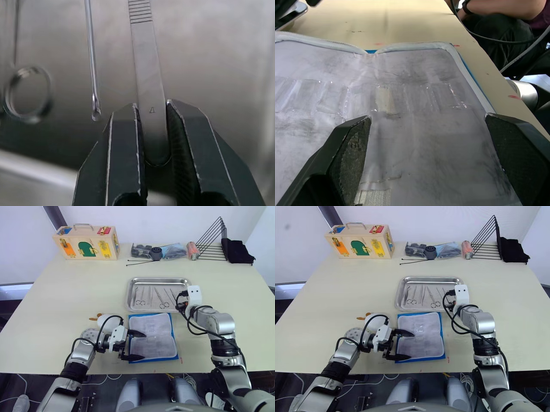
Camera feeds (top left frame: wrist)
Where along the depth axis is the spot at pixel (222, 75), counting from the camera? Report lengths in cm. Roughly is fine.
approx. 12 centimetres

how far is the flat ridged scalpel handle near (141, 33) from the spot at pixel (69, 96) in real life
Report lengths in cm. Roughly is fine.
approx. 4 centimetres

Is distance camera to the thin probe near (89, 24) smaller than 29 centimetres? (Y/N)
Y

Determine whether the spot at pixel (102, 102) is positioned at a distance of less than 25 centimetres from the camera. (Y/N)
Y

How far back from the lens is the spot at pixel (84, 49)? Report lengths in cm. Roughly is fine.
approx. 13 centimetres

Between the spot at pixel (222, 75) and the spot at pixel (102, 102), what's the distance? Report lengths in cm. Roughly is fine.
approx. 5 centimetres

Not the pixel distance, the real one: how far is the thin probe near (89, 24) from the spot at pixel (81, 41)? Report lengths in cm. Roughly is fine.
approx. 1 centimetre

